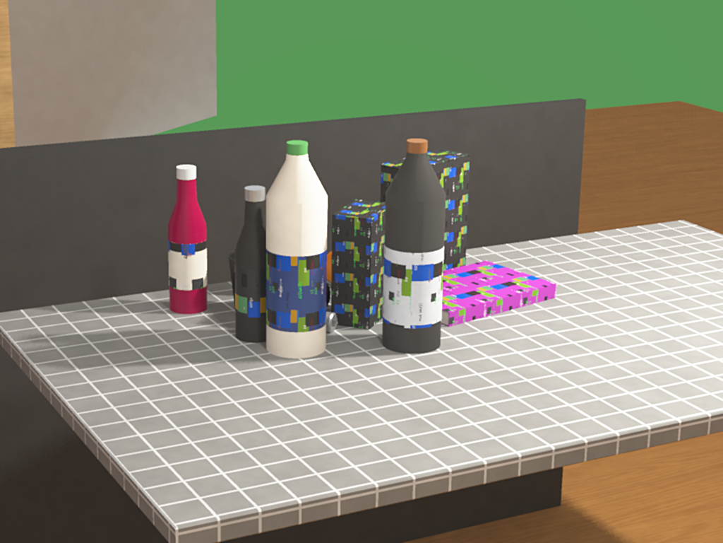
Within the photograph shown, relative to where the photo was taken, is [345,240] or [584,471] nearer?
[345,240]

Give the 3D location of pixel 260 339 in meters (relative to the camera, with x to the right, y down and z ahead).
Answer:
(-0.151, 0.101, 2.248)

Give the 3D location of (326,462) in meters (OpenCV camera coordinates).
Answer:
(-0.043, 0.234, 1.843)

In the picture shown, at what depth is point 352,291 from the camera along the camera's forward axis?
2305 millimetres

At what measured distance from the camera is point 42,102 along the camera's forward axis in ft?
21.605

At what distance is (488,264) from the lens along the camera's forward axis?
8.439 ft

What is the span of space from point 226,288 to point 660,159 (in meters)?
4.871

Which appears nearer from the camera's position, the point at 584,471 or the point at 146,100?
the point at 584,471

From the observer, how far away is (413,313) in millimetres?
2195

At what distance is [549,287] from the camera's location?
2466 millimetres

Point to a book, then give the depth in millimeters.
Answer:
(488, 291), 2429 millimeters

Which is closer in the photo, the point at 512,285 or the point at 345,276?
the point at 345,276

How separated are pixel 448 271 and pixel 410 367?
404 mm

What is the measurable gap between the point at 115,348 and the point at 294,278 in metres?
0.293

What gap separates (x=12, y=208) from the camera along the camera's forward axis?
8.845 ft

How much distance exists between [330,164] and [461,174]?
0.494m

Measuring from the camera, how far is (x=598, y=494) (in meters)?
3.573

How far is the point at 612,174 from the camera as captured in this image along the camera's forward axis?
6745 mm
